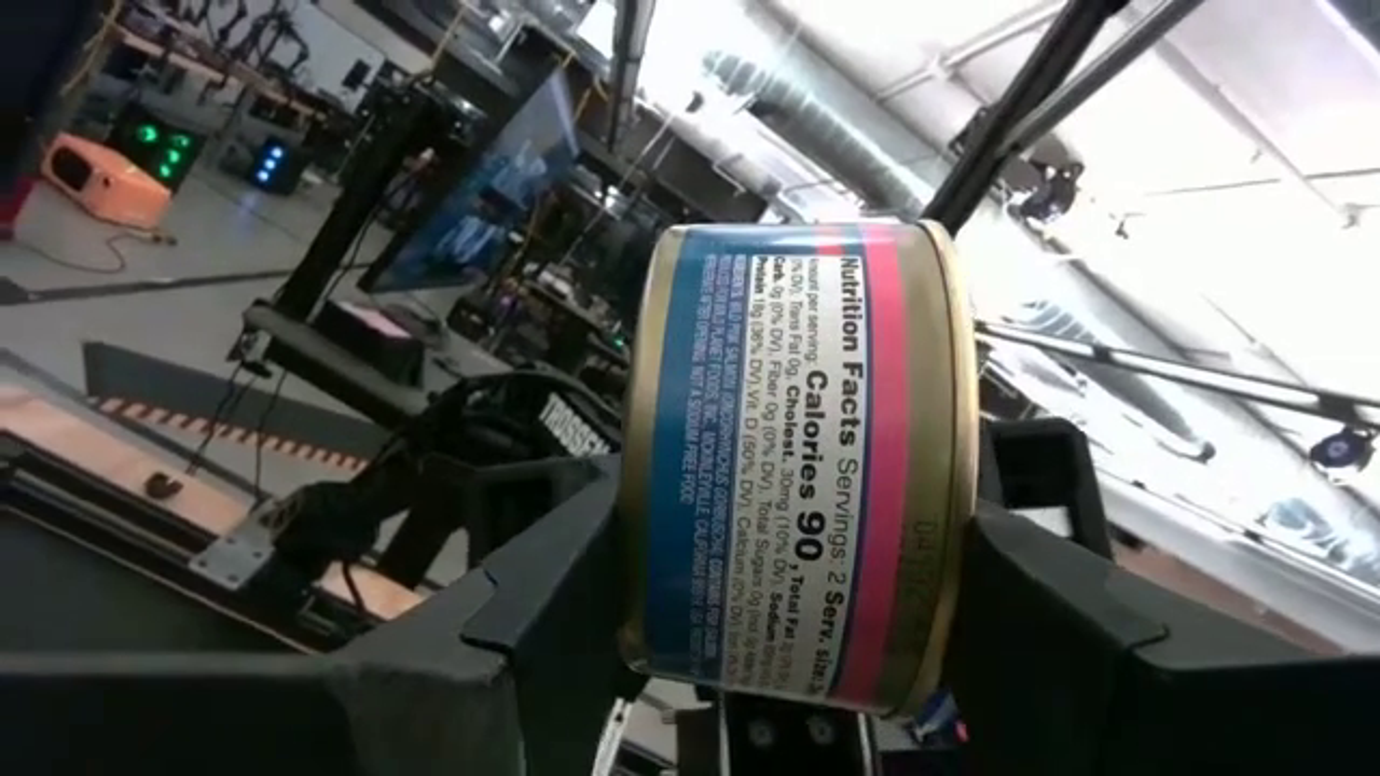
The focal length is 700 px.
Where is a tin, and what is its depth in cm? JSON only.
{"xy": [798, 492], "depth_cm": 9.2}
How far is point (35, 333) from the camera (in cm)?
249.6
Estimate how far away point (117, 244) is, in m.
3.574
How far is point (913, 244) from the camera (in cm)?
10.0
